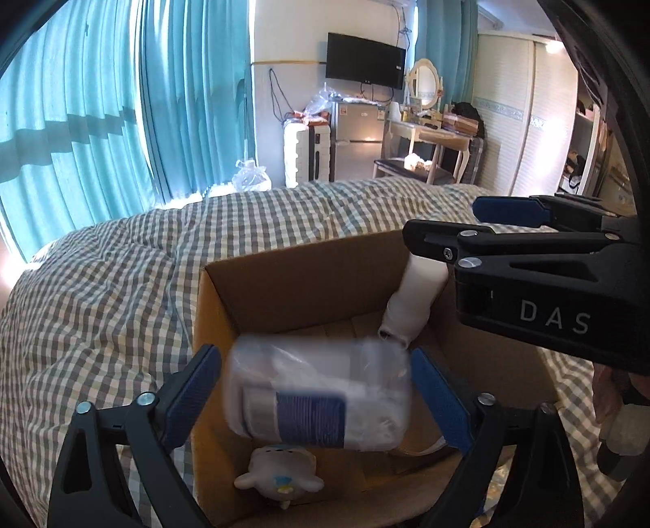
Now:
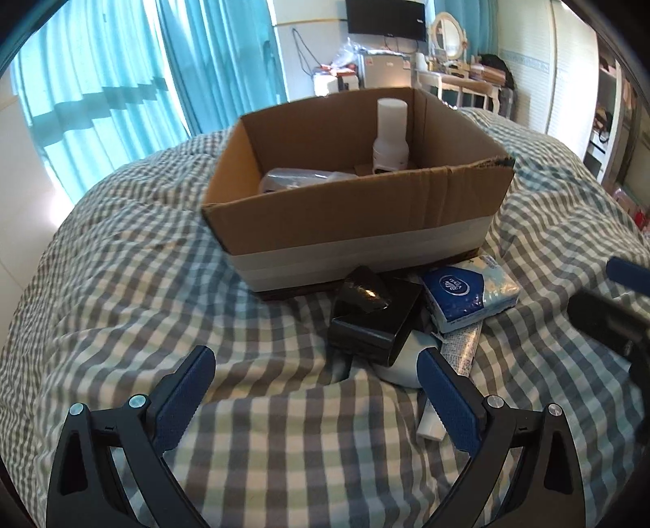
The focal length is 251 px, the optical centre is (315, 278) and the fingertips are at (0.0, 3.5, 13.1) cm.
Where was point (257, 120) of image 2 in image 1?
[230, 272]
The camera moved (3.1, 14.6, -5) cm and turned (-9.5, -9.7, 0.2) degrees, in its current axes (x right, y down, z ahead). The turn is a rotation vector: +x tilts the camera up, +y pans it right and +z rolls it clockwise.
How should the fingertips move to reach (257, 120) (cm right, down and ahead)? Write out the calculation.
Same point in image 1: (230, 272)
Lens distortion: too large to triangulate
Estimated depth: about 24.1 cm
Right of the camera: about -6.7 cm
Down from the camera: about -18.3 cm
Offset = (right, down, depth) - fingertips = (-6.7, -18.3, 24.1) - (0.0, 3.5, 13.1) = (-6.7, -21.8, 11.0) cm
Between the fingers? no
